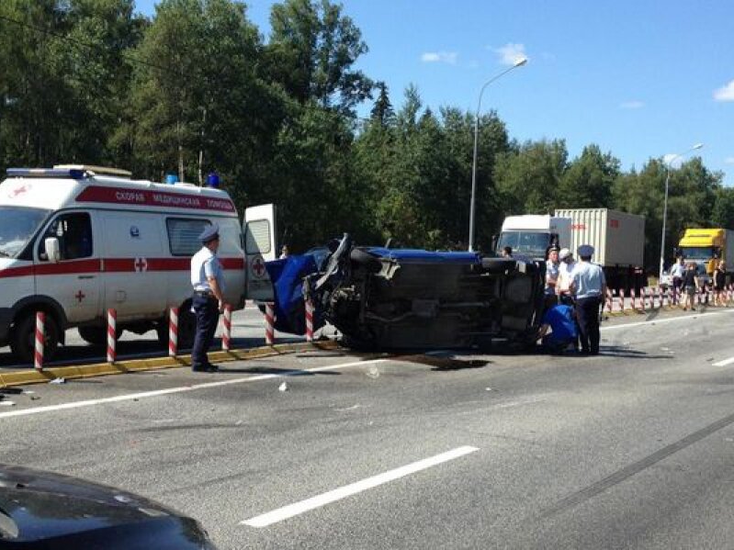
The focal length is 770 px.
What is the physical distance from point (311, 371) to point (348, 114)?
57.9m

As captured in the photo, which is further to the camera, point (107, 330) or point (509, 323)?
point (509, 323)

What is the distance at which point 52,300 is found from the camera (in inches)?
401

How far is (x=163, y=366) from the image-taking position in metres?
10.4

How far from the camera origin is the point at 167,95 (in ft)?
130

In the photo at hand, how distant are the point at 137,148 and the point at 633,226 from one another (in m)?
25.9

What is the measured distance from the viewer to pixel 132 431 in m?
6.89

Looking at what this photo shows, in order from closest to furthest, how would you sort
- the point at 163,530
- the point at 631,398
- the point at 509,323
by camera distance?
the point at 163,530
the point at 631,398
the point at 509,323

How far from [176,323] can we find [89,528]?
9.22m

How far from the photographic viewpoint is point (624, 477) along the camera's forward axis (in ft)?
19.6

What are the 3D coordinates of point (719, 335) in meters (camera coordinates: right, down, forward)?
(8.73, 1.50, 19.20)

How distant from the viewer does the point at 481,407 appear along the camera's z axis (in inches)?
340

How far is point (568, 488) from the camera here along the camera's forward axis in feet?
18.4

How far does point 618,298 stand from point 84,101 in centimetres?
2782

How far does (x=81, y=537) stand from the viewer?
2.15 m

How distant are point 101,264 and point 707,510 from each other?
846 cm

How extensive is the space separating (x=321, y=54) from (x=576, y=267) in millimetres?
54869

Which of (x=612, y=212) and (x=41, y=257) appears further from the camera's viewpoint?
(x=612, y=212)

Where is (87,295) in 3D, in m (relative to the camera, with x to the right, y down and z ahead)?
(-3.92, 0.28, 10.72)

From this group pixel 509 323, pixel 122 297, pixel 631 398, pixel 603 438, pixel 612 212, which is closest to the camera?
pixel 603 438

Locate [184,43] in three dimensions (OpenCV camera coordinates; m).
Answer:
(-9.55, -12.09, 40.03)

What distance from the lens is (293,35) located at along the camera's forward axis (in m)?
64.3

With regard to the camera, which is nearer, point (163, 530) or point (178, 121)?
point (163, 530)
